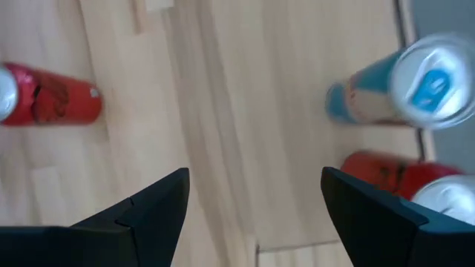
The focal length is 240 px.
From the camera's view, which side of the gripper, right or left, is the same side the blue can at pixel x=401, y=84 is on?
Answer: right
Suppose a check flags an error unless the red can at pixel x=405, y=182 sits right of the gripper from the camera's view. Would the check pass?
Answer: yes
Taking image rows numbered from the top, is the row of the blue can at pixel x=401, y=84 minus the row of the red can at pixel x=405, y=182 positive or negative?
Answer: negative
